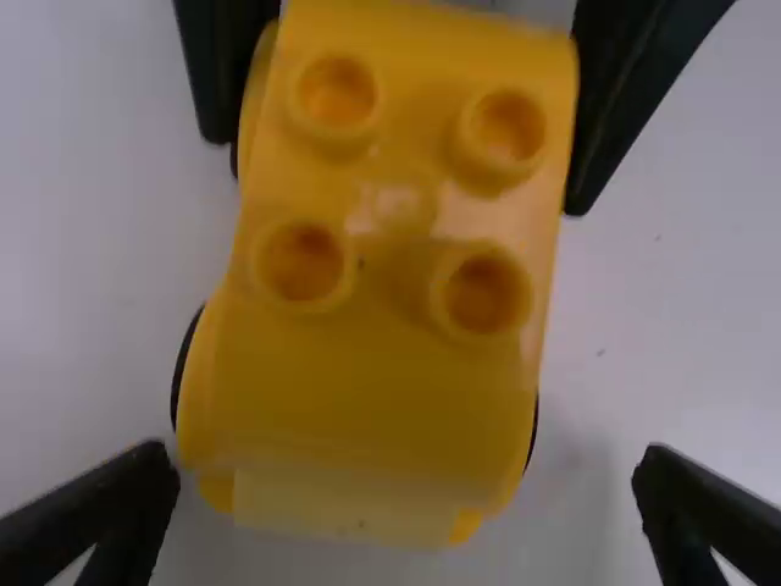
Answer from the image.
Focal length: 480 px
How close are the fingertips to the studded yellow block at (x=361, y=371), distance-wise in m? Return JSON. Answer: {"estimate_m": 0.048}
